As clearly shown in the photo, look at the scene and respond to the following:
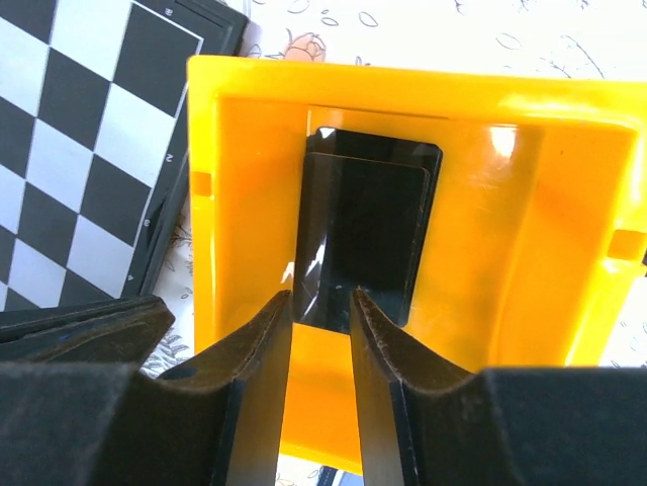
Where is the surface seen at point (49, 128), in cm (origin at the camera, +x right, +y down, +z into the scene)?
(-13.6, -5.9, 19.4)

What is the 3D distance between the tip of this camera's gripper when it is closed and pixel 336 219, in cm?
4.7

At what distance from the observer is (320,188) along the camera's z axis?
18.0 centimetres

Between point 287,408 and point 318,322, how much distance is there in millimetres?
48

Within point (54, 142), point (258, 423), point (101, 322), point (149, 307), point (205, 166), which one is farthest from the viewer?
point (54, 142)

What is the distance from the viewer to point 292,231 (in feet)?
0.608

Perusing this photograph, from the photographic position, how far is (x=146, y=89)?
0.175 metres

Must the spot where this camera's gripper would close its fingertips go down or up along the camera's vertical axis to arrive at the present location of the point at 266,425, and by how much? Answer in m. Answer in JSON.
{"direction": "down", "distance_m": 0.018}

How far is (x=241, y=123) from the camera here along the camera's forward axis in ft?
0.396

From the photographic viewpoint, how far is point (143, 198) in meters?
0.192

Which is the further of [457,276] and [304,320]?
[304,320]

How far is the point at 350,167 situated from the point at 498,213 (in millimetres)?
66

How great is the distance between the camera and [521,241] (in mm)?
168

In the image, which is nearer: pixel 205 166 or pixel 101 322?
pixel 205 166

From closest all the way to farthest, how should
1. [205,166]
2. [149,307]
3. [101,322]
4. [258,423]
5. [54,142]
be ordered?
[258,423] < [205,166] < [101,322] < [149,307] < [54,142]

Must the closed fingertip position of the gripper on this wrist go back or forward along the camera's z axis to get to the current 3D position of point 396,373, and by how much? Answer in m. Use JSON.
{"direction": "back", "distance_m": 0.075}

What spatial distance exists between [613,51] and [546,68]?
0.071 feet

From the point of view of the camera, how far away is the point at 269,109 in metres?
0.138

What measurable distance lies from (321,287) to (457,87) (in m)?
0.123

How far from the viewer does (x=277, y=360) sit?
0.326 feet

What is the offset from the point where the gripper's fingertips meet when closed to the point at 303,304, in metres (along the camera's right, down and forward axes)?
(-0.009, 0.009, 0.053)

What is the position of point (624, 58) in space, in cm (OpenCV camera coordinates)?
(10.9, -6.8, 14.3)

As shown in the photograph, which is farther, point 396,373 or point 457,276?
point 457,276

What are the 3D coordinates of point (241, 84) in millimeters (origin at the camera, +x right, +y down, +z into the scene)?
(-22, -42, 103)

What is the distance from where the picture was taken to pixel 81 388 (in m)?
0.032
